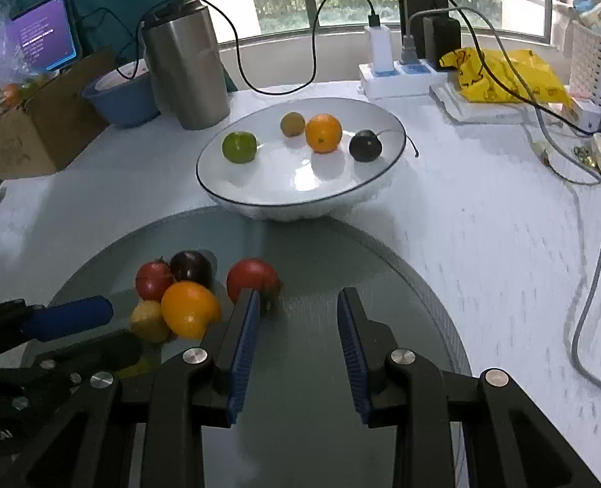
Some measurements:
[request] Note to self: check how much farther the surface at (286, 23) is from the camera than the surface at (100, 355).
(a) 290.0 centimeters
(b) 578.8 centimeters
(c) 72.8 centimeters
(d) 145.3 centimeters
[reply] d
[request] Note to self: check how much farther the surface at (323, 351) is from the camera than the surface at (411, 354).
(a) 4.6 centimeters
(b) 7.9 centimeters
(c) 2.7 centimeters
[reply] b
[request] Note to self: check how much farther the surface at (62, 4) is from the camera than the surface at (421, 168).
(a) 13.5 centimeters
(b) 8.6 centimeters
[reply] b
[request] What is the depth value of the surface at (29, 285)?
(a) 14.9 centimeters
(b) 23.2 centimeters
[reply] b
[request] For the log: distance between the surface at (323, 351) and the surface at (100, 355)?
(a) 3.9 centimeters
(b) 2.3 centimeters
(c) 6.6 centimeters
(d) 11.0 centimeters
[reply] d
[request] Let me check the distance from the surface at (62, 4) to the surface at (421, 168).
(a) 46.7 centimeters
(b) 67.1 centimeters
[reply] b
